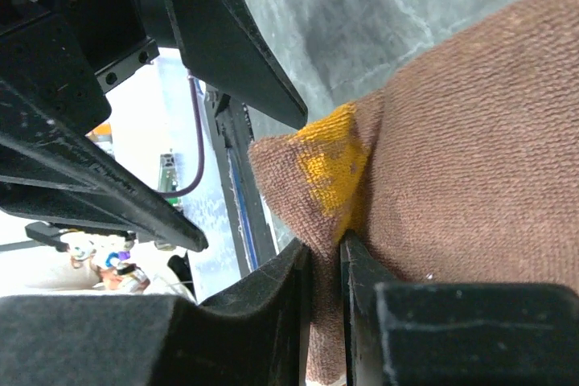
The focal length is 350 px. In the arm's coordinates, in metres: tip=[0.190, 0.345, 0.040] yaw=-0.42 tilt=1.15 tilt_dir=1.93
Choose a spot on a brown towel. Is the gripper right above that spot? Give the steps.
Brown towel: pixel (519, 162)
Going straight down, the gripper lands at: (328, 235)
Offset right in the picture ~ 0.077 m
Offset up in the picture ~ 0.036 m
Picture right, in the arm's axes = (cos(yaw), sin(yaw)) = (cos(-0.42), sin(-0.42)) = (0.913, -0.408)
Picture up, in the arm's axes = (-sin(yaw), cos(yaw)) = (0.408, 0.913)
Move = offset right * picture right + offset up * picture up = 0.077 * (0.913, -0.408) + 0.036 * (0.408, 0.913) = (0.085, 0.001) m
New position = tip + move = (0.190, 0.345) + (0.085, 0.001) = (0.275, 0.346) m
Length of the move = sqrt(0.085**2 + 0.001**2) = 0.085 m
Lined up (within 0.02 m)? 0.085 >= 0.02, so no
